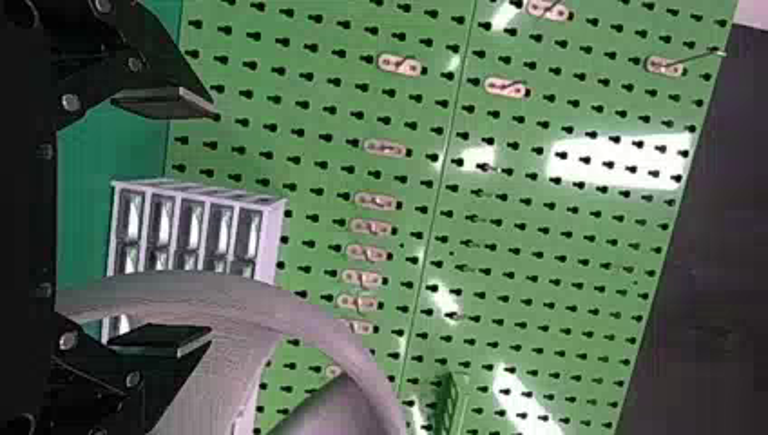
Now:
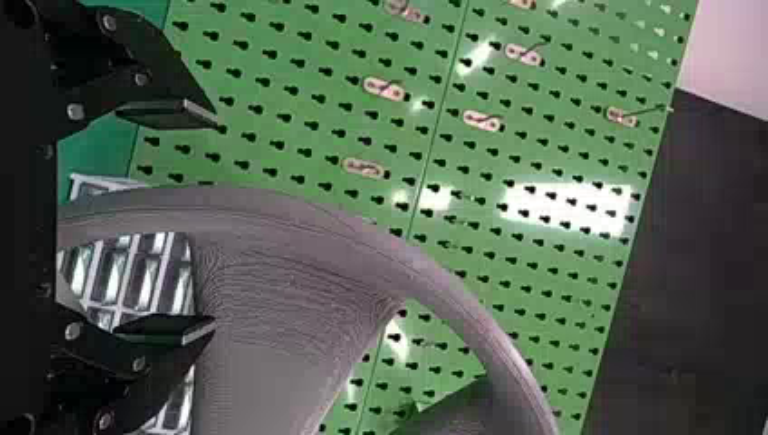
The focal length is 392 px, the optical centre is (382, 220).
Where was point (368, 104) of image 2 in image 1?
[384, 82]
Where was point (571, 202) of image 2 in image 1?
[608, 165]
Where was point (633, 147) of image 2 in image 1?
[679, 99]
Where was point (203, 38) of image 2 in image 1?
[218, 34]
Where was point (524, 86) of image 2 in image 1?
[550, 44]
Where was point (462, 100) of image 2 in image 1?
[483, 67]
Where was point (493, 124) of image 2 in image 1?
[518, 89]
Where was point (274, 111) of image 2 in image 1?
[292, 99]
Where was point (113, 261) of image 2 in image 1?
[156, 259]
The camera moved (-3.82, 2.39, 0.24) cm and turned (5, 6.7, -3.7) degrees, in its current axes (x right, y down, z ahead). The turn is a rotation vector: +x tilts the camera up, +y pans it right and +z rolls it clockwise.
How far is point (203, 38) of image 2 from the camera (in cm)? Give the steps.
Same point in image 1: (218, 34)
Lens distortion: small
With the camera's turn undone = (218, 34) rotated by (-5, -6.7, 3.7) degrees = (181, 54)
Disparity in x = 181 - 203 = -22 px
Pixels from centre = 181 - 382 = -201 px
Depth = (focal length * move right - pixels from centre * move ahead) / disparity = (392 * (-3.82) - (-201) * 0.24) / (-22) = (-1497.44 - (-48.24)) / (-22) = -1449.2 / (-22) = 65.9 cm
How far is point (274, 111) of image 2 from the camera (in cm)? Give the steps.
Same point in image 1: (292, 99)
Lens distortion: small
With the camera's turn undone = (292, 99) rotated by (-5, -6.7, 3.7) degrees = (252, 125)
Disparity in x = 252 - 274 = -22 px
Pixels from centre = 252 - 382 = -130 px
Depth = (focal length * move right - pixels from centre * move ahead) / disparity = (392 * (-3.82) - (-130) * 0.24) / (-22) = (-1497.44 - (-31.2)) / (-22) = -1466.24 / (-22) = 66.6 cm
